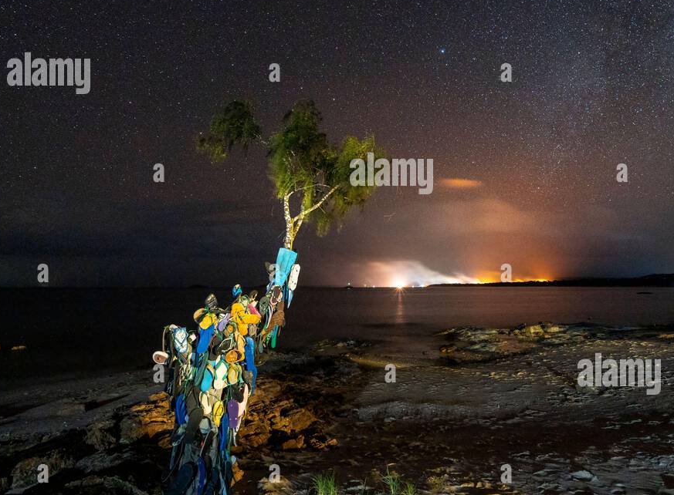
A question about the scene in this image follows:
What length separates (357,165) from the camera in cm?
2130

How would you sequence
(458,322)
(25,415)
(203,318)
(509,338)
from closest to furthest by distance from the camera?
(203,318) < (25,415) < (509,338) < (458,322)

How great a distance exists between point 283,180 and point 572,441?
15003 millimetres

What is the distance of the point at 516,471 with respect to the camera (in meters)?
10.2

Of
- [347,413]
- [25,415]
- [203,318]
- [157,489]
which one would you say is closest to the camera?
[203,318]

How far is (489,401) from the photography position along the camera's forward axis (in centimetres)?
1723

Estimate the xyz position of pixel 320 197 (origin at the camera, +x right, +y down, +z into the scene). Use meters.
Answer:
(-0.72, -2.44, 22.59)

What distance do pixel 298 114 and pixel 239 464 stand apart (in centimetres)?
1478

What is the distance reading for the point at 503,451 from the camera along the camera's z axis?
11656 millimetres

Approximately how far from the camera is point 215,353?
27.6 ft

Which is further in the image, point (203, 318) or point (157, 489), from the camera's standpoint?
point (157, 489)

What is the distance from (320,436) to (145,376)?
15.9 m

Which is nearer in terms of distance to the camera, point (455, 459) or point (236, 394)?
point (236, 394)

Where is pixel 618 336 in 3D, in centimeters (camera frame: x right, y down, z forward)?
(2236, 706, 3538)

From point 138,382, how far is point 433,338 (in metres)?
28.1

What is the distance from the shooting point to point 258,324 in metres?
10.7

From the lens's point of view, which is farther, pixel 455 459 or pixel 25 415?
pixel 25 415

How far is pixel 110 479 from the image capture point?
1060cm

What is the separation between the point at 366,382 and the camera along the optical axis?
22672 millimetres

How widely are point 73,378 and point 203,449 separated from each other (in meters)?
27.7

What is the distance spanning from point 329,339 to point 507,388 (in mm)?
26833

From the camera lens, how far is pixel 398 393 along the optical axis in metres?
19.5

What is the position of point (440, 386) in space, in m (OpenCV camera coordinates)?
(4.55, 5.96, 20.35)
